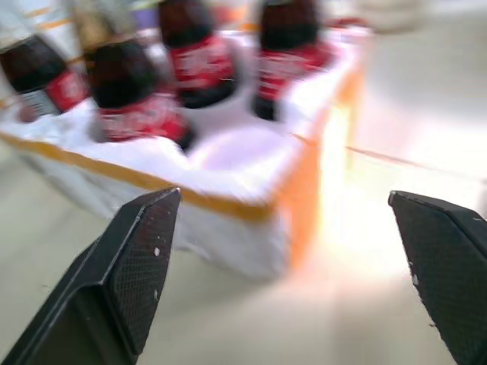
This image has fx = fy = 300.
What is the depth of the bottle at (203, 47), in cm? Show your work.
Physical size ≈ 4.0 cm
Endpoints: (170, 57), (224, 41)
Apparent size = √((224 - 170)² + (57 - 41)²) = 56 px
Depth = focal length × physical size / apparent size = 300 × 4.0 / 56 = 21.4 cm
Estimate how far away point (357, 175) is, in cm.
22.0
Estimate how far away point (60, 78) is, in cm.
20.7
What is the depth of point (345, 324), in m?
0.156
